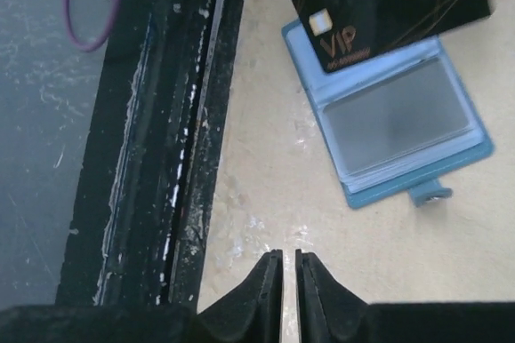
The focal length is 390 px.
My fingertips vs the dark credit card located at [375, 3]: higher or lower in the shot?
Lower.
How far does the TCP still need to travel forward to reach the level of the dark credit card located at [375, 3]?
About 3.8 in.
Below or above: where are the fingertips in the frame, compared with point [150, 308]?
Above.
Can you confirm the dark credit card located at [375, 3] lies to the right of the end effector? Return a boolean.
True
